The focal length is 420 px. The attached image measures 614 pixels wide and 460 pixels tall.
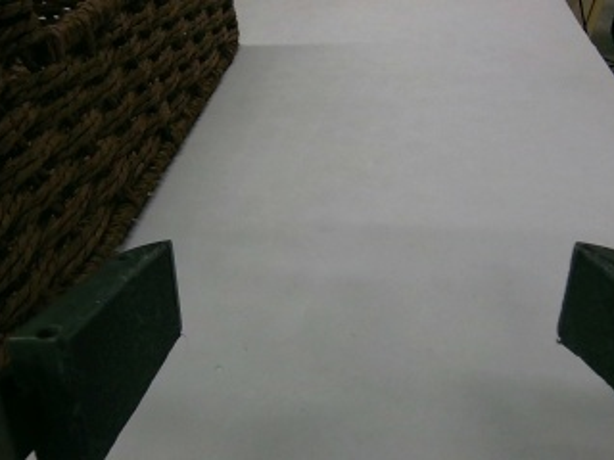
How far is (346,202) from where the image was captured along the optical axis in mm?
211

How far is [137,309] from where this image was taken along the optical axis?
0.08 m

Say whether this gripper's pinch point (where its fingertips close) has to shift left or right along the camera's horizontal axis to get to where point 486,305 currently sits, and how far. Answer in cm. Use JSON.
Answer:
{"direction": "right", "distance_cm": 5.6}

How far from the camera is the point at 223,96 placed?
0.30 metres

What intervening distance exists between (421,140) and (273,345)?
14.8 centimetres

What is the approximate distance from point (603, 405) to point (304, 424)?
100mm

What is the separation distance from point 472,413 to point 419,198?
106 mm

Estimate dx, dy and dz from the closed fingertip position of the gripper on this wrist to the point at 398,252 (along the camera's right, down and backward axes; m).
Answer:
(0.026, 0.003, -0.074)

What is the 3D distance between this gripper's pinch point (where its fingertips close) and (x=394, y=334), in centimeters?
6.0

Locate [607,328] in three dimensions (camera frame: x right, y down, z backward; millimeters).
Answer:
(57, 19, -75)

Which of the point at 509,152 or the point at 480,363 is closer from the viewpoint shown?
the point at 480,363

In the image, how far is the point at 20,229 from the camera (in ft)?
0.50

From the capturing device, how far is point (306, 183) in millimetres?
225

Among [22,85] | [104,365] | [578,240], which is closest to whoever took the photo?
[104,365]

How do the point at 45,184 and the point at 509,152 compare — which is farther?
the point at 509,152

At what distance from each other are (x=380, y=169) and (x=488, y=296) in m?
0.09

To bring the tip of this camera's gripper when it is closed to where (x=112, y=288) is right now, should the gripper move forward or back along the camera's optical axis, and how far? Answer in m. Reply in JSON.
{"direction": "back", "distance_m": 0.040}

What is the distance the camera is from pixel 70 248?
0.17 metres

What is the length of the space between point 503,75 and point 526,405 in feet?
0.76

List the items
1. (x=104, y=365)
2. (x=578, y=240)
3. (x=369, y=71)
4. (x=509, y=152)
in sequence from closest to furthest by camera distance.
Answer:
(x=104, y=365), (x=578, y=240), (x=509, y=152), (x=369, y=71)

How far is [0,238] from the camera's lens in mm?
144

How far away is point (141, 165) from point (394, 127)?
0.14 meters

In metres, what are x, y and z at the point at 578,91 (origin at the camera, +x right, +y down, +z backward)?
(0.176, -0.090, -0.258)

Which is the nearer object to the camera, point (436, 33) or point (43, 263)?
point (43, 263)

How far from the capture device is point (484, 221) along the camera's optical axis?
19.2 cm

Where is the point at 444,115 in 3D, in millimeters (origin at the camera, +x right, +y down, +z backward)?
(86, -71, -255)

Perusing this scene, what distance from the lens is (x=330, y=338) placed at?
16.0 centimetres
